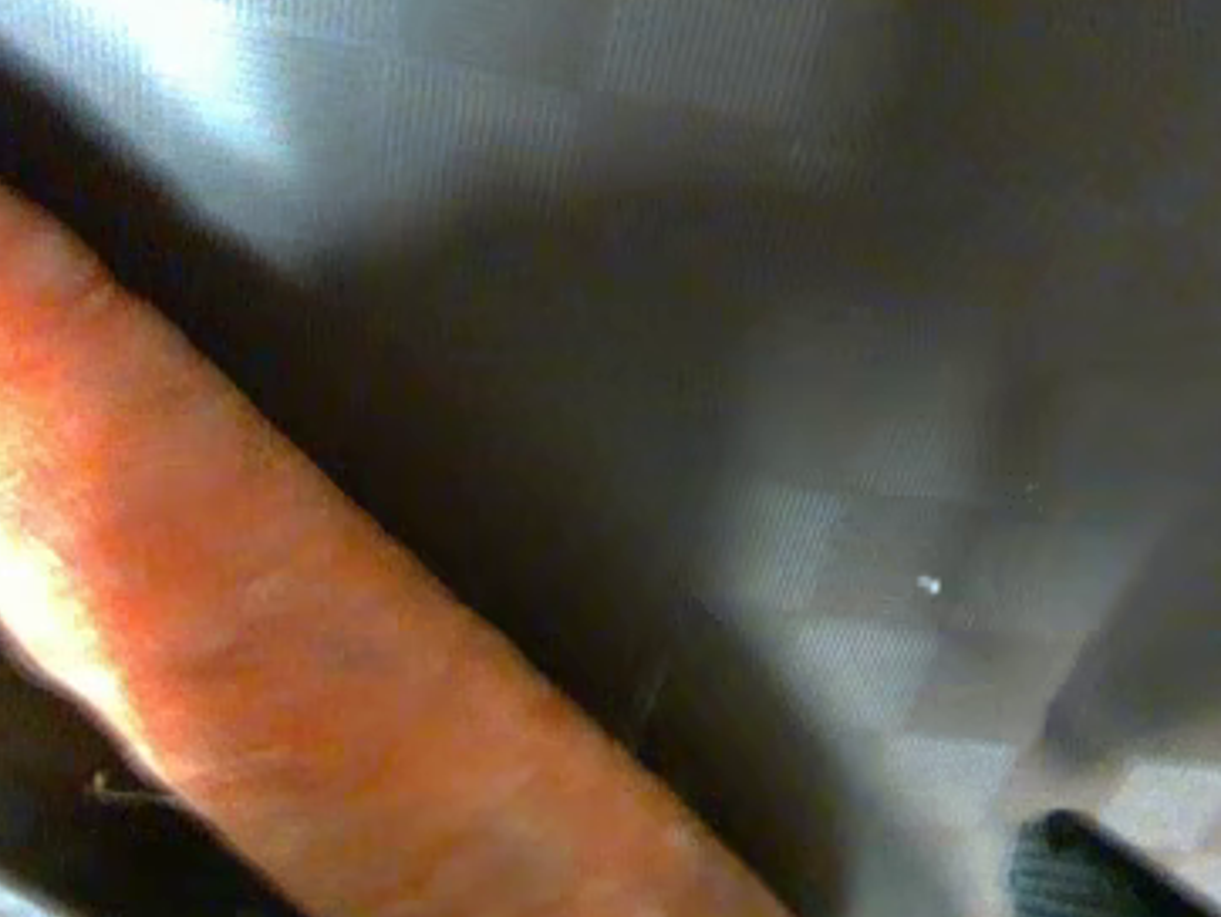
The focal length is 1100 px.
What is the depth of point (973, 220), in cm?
7.2
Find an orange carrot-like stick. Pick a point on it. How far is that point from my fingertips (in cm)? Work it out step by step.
Where the fingertips would meet: pixel (665, 871), depth ≈ 9.5 cm
Orange carrot-like stick: pixel (72, 470), depth ≈ 6.4 cm
Ahead = object depth - fingertip depth = 6.4 - 9.5 = -3.1 cm
Right of the fingertips ≈ -3.5 cm
Down from the fingertips ≈ -3.5 cm
Straight-line distance = √(ahead² + right² + down²) = √((-3.1)² + (-3.5)² + (-3.5)²) = 5.8 cm
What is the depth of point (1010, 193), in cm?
7.1
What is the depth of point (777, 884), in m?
0.11
